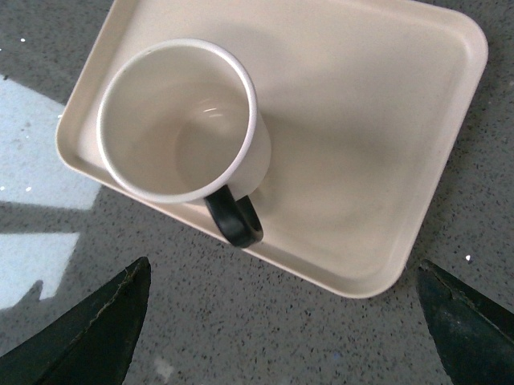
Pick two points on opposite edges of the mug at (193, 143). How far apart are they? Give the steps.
Real size ≈ 8.6 cm
Opposite edges: (164, 203), (236, 59)
Size in the image = sqrt((236 - 164)^2 + (203 - 59)^2) = 161 px
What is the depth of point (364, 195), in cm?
23.8
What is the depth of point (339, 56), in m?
0.256
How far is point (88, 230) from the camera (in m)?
0.277
